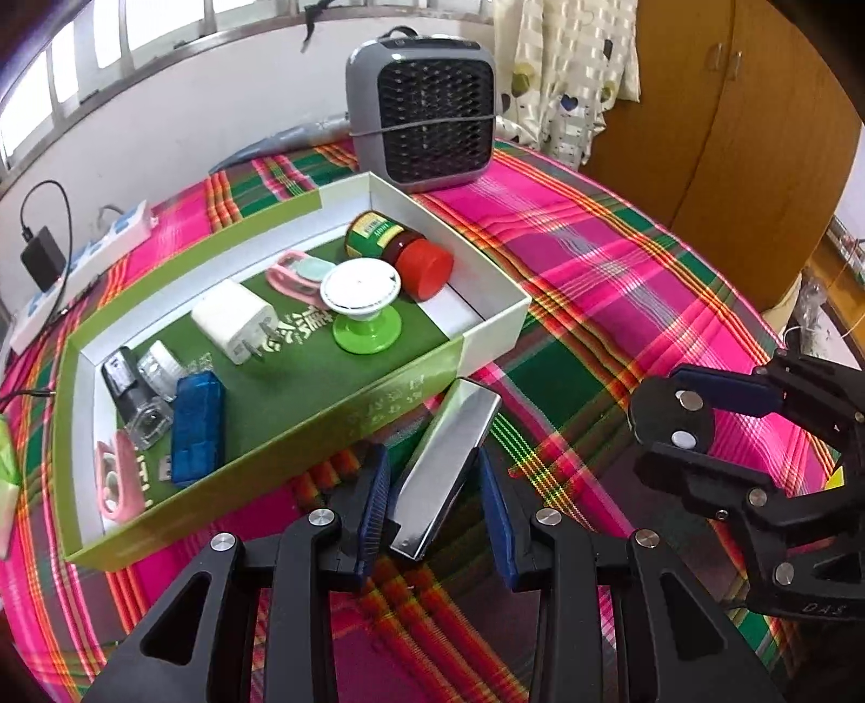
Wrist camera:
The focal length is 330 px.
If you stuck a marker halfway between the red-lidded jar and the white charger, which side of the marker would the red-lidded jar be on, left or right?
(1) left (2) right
(2) right
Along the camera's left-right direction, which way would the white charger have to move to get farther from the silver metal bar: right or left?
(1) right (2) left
(2) left
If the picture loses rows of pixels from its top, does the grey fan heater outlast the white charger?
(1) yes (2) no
(2) no
